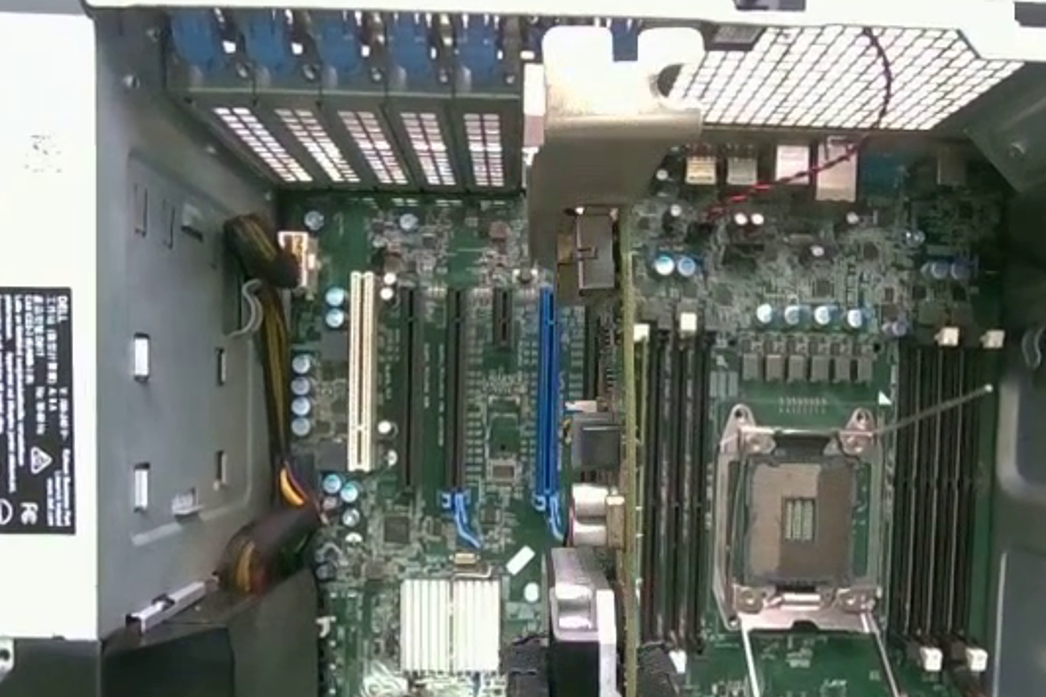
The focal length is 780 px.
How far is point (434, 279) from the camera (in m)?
0.34
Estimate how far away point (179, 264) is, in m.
0.25
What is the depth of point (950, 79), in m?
0.26
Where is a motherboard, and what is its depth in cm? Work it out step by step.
Location: (811, 315)
Opposite edges: (293, 441), (989, 460)
Span in the image = sqrt((989 - 293)**2 + (460 - 441)**2) = 696 px
Actual span ~ 31.7 cm
Depth = focal length * actual span / span in the image = 780 * 31.7 / 696 = 35.5 cm
